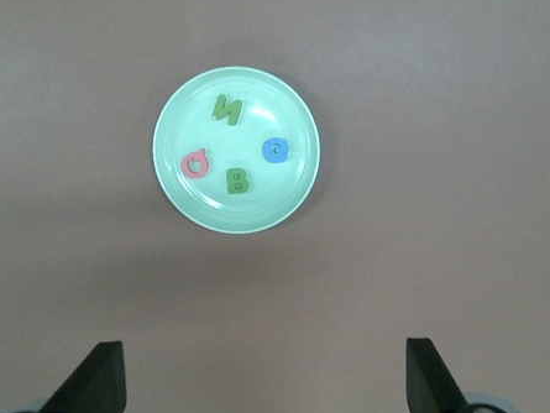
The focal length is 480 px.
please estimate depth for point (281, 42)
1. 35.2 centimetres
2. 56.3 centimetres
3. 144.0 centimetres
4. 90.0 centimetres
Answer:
2.
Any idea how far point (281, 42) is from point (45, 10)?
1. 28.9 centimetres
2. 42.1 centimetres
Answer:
1.
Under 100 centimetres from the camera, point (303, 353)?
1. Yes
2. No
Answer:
1.
